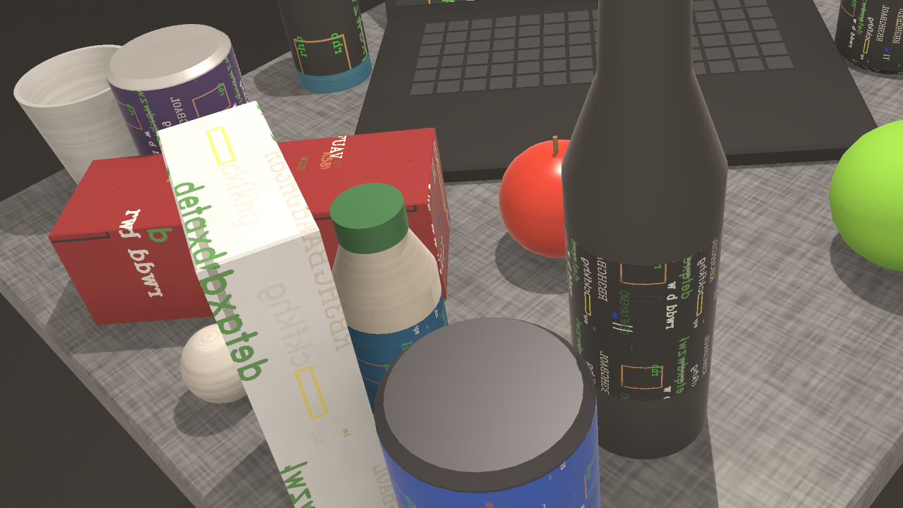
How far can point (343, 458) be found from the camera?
0.331 metres

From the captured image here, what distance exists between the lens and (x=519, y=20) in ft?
2.315

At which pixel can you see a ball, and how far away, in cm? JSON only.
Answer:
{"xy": [210, 367], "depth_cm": 42.6}

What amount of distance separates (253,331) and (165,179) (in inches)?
9.57

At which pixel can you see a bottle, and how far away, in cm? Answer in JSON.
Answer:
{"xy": [382, 279], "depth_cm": 35.9}

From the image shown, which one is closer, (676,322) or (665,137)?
(665,137)

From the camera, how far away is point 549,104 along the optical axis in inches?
23.86

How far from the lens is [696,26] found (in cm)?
66.2

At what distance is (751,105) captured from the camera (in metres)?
0.573

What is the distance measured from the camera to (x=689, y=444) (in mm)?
397

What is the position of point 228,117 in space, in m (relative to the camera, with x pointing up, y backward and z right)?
(0.050, -0.324, -0.081)

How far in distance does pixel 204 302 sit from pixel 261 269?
0.797ft

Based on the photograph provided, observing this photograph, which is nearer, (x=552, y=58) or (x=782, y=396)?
(x=782, y=396)

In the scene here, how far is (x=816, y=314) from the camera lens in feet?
1.464

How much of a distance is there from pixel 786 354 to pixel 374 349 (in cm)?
20.1

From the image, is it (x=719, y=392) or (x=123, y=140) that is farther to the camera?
(x=123, y=140)

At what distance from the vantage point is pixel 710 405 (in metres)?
0.412

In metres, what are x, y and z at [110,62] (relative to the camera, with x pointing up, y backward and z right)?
(0.111, -0.517, -0.198)
